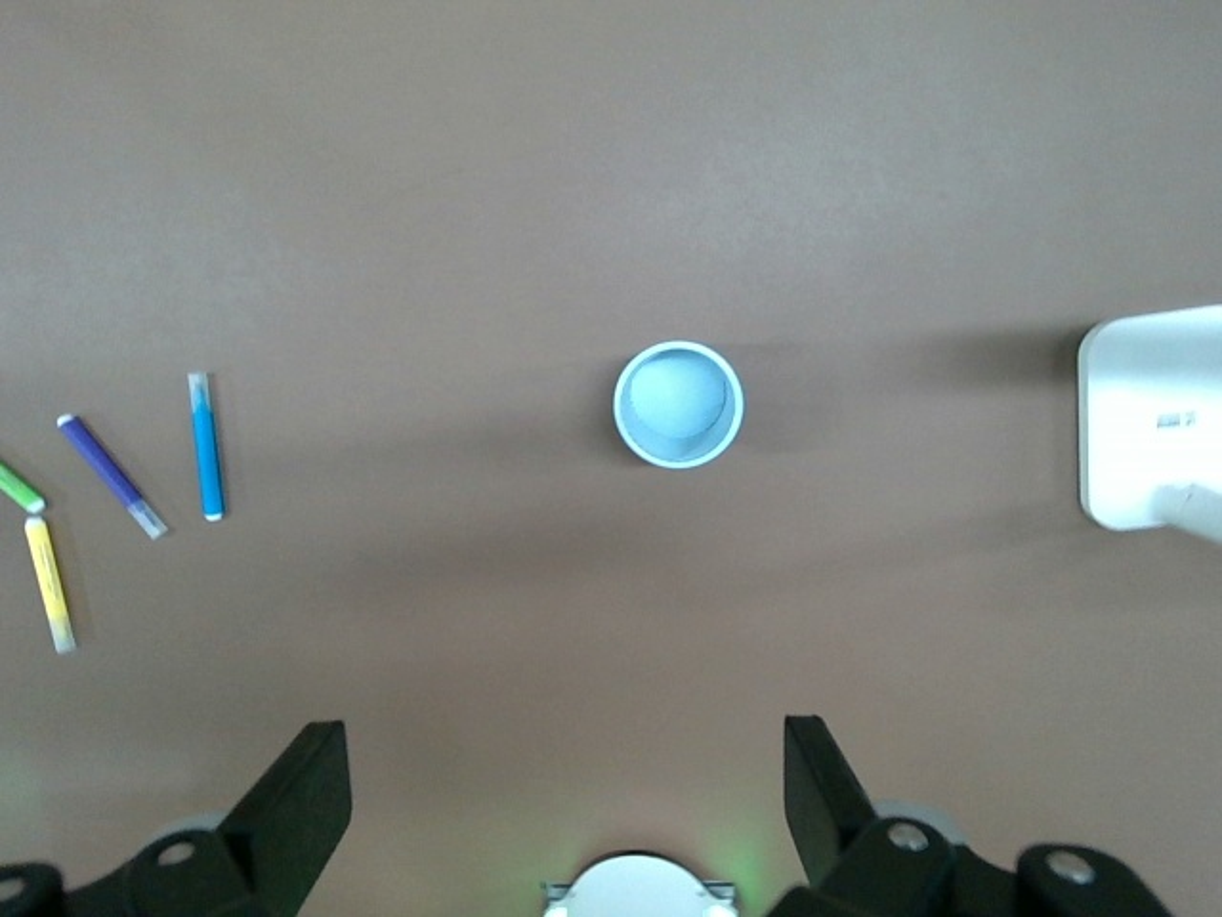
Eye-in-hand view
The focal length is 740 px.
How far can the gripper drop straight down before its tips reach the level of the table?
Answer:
About 46.8 cm
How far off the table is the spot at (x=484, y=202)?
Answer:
About 0.0 cm
